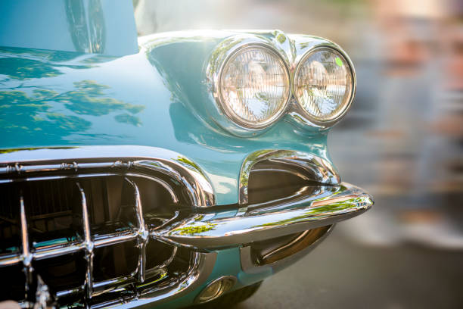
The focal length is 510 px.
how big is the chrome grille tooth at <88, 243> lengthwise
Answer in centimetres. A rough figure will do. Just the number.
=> 18
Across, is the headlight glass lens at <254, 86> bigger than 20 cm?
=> no
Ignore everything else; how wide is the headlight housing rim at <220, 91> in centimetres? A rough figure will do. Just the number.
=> 15
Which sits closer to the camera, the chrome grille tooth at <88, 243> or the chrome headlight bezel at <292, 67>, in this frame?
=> chrome grille tooth
